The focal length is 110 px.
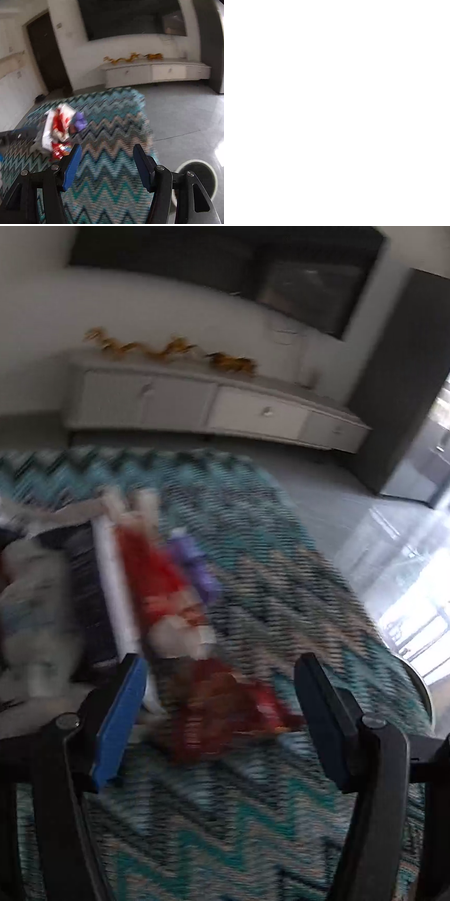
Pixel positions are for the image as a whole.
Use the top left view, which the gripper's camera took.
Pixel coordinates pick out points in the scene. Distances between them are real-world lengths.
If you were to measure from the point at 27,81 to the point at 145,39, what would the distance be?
2.48 m

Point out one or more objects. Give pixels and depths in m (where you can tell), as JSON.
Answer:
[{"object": "cloth", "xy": [105, 192], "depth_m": 0.177}, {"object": "white low cabinet", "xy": [154, 72], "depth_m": 1.335}, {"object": "white trash bin", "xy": [211, 180]}, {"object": "dark door", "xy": [47, 56], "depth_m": 1.954}]

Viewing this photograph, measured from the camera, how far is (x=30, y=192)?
44 mm

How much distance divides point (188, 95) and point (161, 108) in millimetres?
557

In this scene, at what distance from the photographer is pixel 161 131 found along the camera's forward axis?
0.85 meters

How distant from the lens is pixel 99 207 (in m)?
0.15

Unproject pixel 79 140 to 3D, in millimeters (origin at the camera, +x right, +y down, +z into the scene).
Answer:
(-99, 85, 313)

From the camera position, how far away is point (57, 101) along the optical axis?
58.4 cm

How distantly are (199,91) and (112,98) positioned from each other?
5.107 ft

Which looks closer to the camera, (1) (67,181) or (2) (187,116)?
(1) (67,181)

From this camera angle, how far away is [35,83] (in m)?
2.10

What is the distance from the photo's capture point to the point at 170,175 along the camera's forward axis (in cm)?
6.2

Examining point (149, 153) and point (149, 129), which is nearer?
point (149, 153)

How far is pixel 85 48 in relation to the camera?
4.595 ft

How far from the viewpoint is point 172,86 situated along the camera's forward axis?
1476 millimetres

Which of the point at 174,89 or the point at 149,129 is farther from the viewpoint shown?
the point at 174,89

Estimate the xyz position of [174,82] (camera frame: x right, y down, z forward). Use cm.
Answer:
(104.7, -50.9, 156.7)

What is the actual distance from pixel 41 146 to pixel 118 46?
1.56 metres
